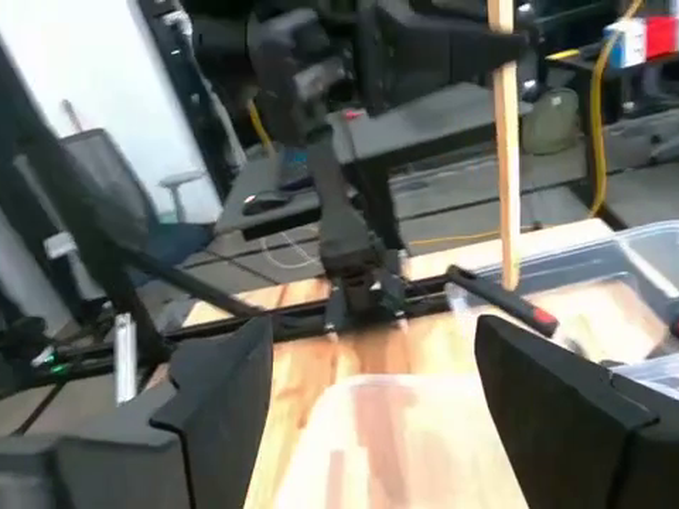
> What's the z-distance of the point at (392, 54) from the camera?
~23.0 cm
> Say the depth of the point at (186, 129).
~361.8 cm
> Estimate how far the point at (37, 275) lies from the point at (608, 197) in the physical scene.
~357.6 cm
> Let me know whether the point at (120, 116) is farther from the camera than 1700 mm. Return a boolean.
True
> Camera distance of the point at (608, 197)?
~275.1 cm
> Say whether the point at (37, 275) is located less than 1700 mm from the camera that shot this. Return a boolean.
False
